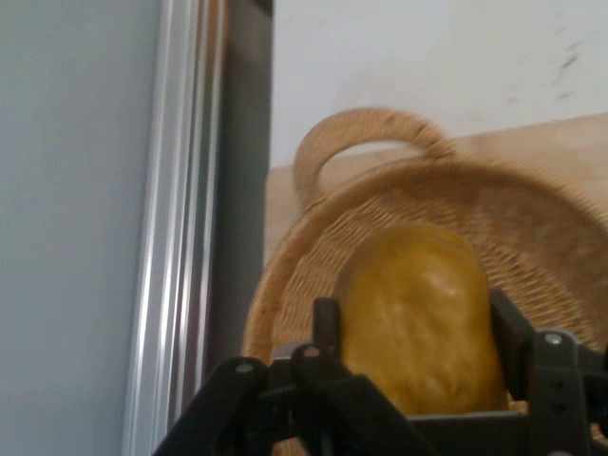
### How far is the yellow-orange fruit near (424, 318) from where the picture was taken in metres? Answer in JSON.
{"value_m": 0.159}

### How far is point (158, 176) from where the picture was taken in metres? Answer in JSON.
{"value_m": 0.515}

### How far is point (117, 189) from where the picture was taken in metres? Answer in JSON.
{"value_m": 0.491}

